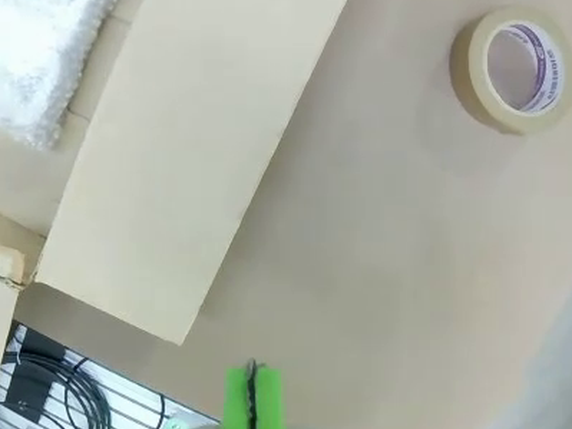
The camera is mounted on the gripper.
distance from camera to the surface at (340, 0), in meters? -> Approx. 0.330 m
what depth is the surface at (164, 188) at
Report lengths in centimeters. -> Approx. 35.0 cm
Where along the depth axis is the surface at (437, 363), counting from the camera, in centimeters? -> Approx. 49.2 cm
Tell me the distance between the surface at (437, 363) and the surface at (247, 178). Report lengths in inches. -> Approx. 11.4 in
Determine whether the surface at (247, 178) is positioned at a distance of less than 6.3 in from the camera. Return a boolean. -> False
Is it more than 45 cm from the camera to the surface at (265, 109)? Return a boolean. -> False
